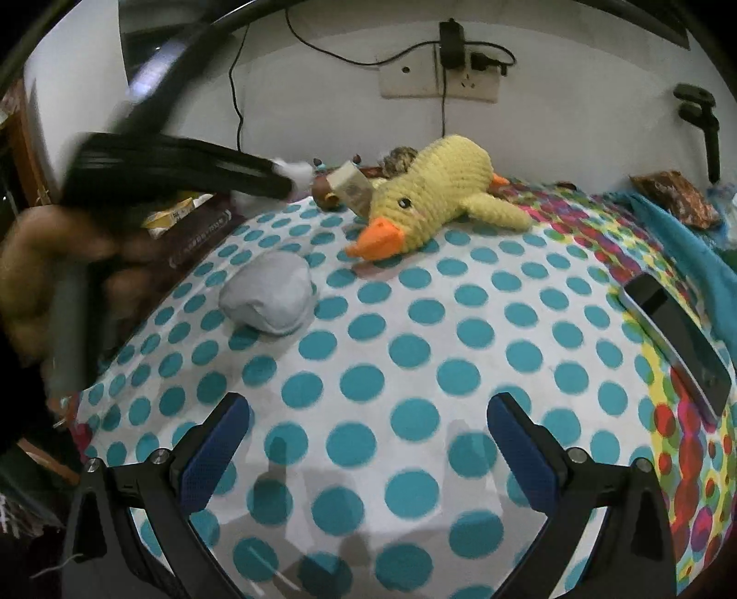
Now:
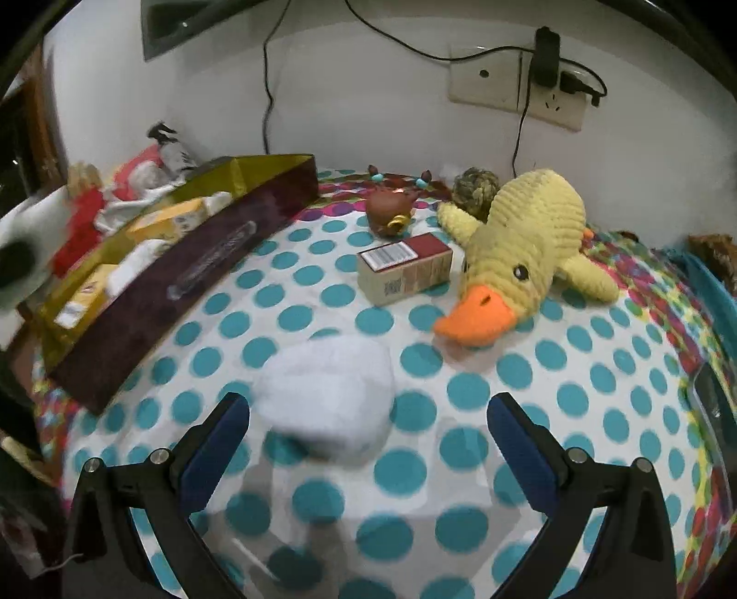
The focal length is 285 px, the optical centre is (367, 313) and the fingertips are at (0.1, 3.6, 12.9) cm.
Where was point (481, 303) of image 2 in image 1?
[375, 228]
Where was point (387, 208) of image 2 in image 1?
[325, 187]
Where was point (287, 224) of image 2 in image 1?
[258, 213]
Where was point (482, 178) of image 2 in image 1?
[402, 153]
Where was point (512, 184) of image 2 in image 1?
[422, 152]
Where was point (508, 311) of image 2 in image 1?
[397, 231]
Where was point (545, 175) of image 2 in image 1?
[447, 139]
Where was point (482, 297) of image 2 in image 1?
[376, 224]
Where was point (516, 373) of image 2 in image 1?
[416, 279]
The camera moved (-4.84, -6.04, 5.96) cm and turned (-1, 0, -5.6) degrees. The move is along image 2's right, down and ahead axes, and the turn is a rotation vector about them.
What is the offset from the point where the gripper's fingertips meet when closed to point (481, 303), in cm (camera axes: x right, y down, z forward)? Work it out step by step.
Same point in image 1: (375, 228)
Lens distortion: small
Corrected for the turn = (375, 228) rotated by (1, 0, 5.6) degrees = (384, 224)
Shift in x = 384 - 481 = -97 px
Pixels from centre = 384 - 367 = 17 px
Depth = (focal length * move right - pixels from centre * move ahead) / shift = (285 * (-4.84) - 17 * 5.96) / (-97) = (-1379.4 - 101.32) / (-97) = -1480.72 / (-97) = 15.3 cm
Right of the camera ≈ 6.5 cm
Down from the camera ≈ -0.5 cm
From the fingertips = (right, down, depth) - fingertips = (6.5, -0.5, 15.3) - (0.1, 3.6, 12.9) = (6.4, -4.1, 2.4) cm
Would closing now pinch that exact spot? no
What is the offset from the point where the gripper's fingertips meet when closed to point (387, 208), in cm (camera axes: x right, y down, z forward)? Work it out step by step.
Same point in image 1: (325, 187)
Lens distortion: too large to triangulate
Depth by eye ≈ 22.6 cm
Right of the camera ≈ 1.6 cm
Down from the camera ≈ -8.7 cm
From the fingertips = (right, down, depth) - fingertips = (1.6, -8.7, 22.6) - (0.1, 3.6, 12.9) = (1.5, -12.3, 9.7) cm
Would closing now pinch that exact spot? no
